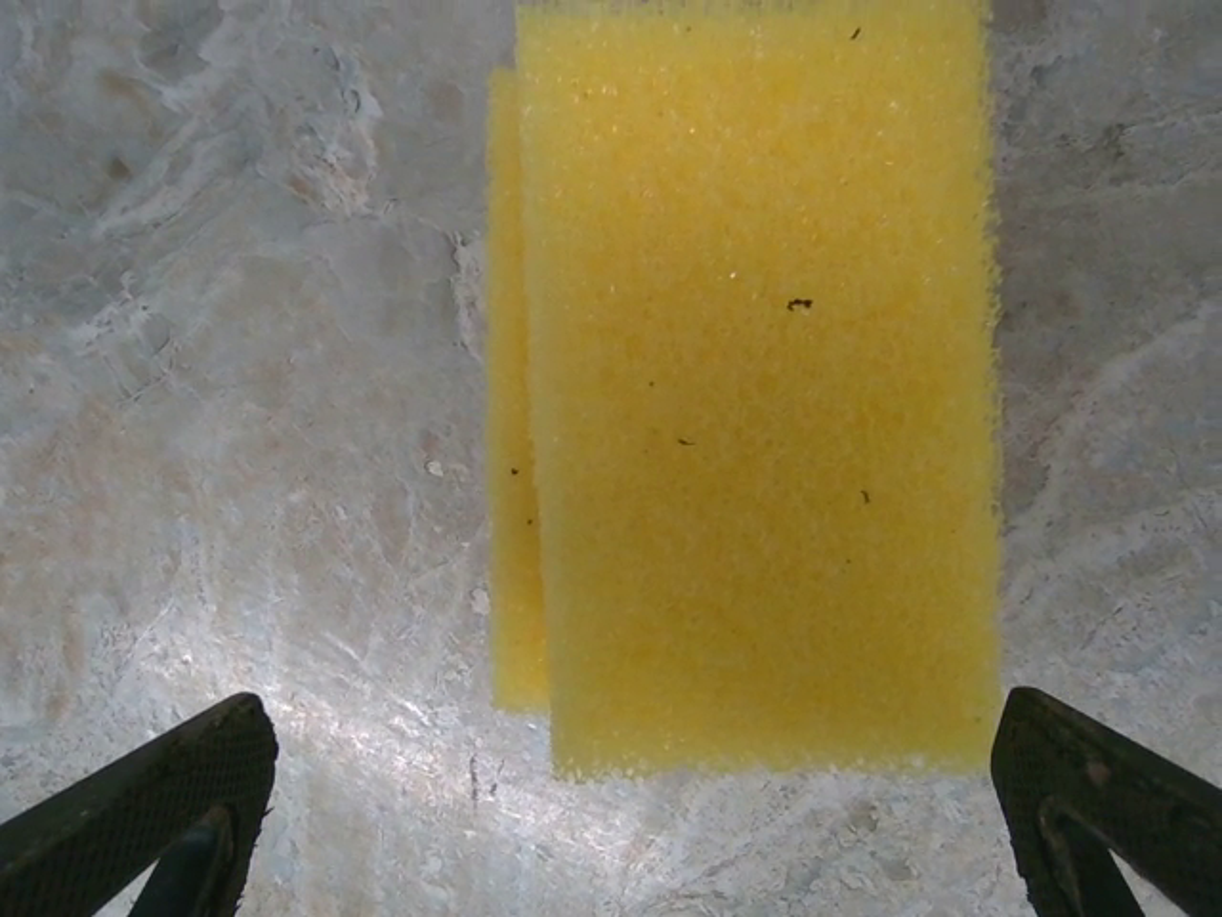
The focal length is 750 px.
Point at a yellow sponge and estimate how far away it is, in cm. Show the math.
Location: (757, 182)
Edge pixels: (532, 391), (994, 380)
Span in the image = √((994 - 532)² + (391 - 380)²) = 462 px
True span ≈ 6.5 cm
Depth = focal length × true span / span in the image = 750 × 6.5 / 462 = 10.6 cm
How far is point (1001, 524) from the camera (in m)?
0.149
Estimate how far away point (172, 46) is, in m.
0.153
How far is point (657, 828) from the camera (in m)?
0.157
